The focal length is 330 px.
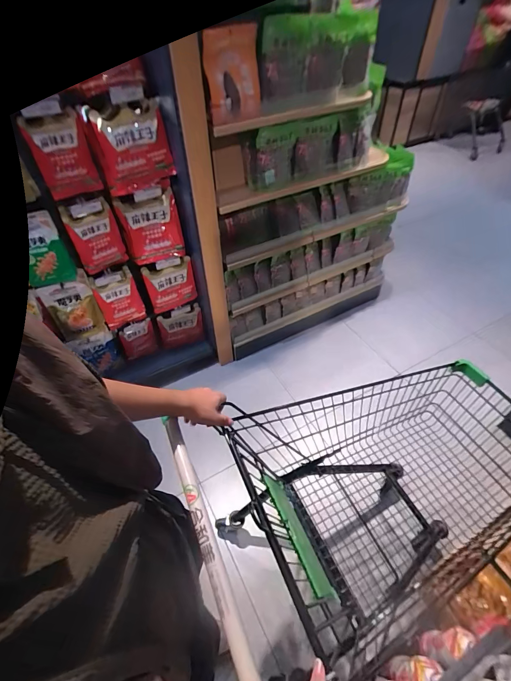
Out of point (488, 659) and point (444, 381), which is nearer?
point (488, 659)

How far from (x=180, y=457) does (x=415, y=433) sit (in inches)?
34.51

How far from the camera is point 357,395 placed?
912 millimetres

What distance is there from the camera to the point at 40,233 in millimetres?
1249

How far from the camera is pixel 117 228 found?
4.664 ft

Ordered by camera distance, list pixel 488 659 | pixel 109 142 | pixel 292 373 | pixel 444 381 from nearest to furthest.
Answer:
pixel 488 659 < pixel 444 381 < pixel 109 142 < pixel 292 373

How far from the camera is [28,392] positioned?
0.29 meters

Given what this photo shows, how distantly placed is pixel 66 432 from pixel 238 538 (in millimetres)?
1292

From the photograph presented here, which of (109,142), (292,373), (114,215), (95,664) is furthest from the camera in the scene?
(292,373)

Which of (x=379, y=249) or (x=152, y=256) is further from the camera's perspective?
(x=379, y=249)

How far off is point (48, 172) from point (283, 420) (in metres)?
1.22

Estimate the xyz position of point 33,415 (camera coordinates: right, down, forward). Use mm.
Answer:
(-199, 67, 298)

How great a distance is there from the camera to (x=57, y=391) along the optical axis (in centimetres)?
31.7

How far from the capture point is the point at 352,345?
7.038 ft

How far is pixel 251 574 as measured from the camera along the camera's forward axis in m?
1.24

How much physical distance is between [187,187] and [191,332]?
0.81 m

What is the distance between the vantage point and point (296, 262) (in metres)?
1.84

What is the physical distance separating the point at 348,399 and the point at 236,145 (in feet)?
3.67

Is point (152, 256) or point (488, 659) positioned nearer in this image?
point (488, 659)

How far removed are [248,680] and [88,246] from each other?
140.3 cm

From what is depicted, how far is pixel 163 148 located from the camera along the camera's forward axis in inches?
51.71

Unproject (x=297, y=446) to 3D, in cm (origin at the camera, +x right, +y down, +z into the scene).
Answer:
(12.5, 31.8, 100.1)

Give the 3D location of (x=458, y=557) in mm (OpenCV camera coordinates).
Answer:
(552, 591, 905)
